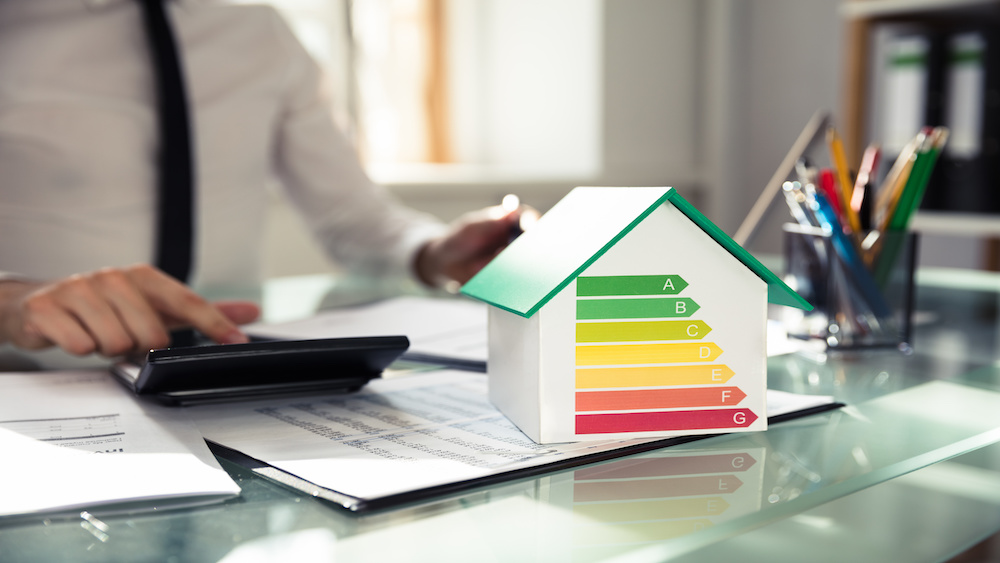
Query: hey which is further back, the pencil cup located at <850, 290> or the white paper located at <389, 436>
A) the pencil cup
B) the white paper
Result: A
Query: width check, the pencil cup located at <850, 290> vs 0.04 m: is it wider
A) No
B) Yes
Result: B
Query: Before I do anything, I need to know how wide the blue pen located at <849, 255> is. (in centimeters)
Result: 1.2 cm
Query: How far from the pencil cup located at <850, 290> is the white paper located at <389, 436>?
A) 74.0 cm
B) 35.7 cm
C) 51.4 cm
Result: B
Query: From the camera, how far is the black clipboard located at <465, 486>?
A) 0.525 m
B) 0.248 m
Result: A
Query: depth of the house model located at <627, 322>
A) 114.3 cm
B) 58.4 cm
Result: B
